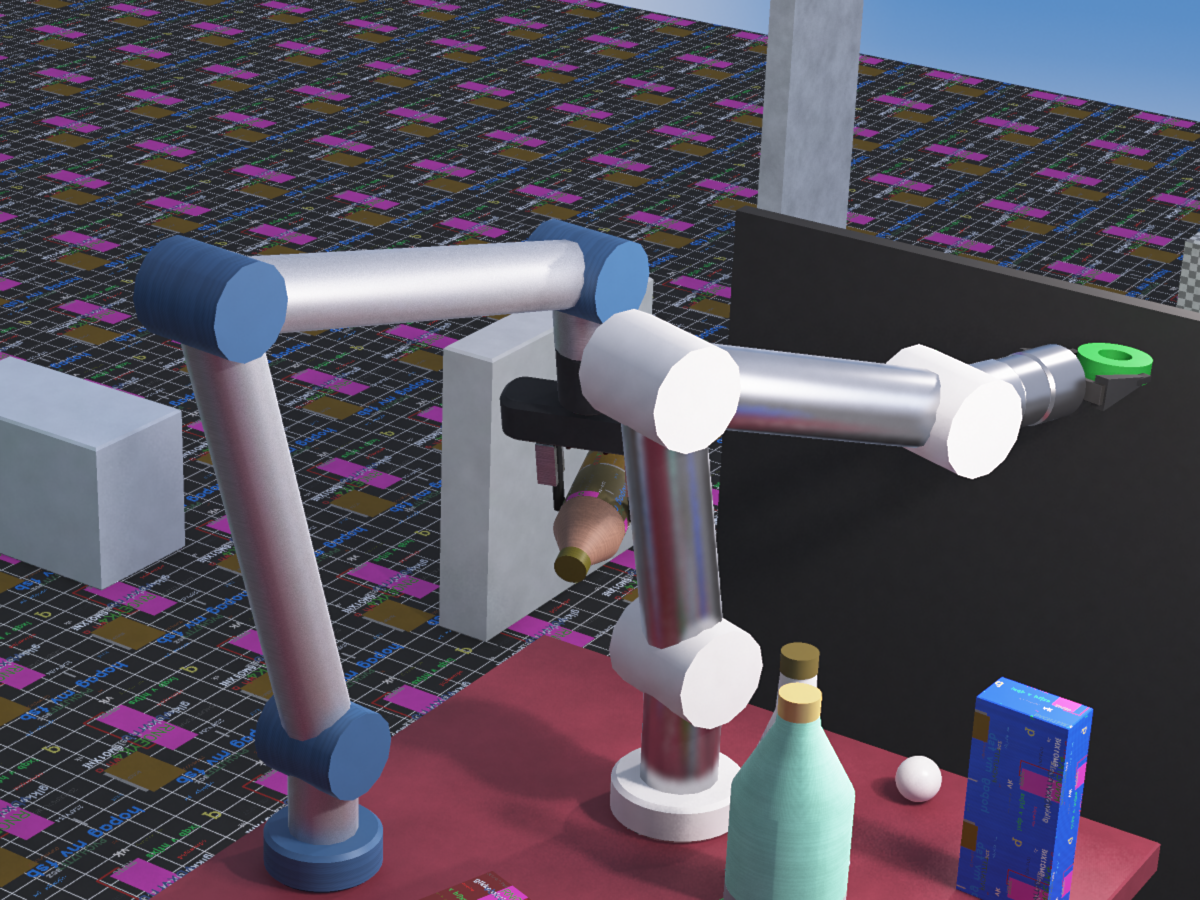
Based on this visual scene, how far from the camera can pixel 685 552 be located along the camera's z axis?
7.212 feet

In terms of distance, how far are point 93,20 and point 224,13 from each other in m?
0.352

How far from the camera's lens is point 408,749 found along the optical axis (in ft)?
7.951

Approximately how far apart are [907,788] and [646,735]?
239 millimetres

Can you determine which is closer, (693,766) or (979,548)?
(693,766)

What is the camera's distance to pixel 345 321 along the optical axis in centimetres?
203.7

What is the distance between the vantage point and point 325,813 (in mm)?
2198

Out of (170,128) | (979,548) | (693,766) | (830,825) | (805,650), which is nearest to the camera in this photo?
(830,825)

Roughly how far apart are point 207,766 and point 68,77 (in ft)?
11.045

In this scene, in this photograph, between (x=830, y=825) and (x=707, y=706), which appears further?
(x=707, y=706)

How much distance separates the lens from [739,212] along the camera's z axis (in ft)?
9.098

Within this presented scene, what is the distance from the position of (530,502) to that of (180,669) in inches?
22.65

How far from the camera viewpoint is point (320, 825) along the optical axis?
7.227ft

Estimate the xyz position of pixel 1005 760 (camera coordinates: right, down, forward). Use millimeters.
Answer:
(324, 248, 2178)

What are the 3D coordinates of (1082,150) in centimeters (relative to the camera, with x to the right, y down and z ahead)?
(114.8, -71.3, 648.5)

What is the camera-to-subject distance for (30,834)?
356.5 cm

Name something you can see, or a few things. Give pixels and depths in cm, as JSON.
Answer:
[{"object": "bottle", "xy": [591, 516], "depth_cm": 238.9}]

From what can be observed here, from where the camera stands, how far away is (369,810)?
226.2 centimetres
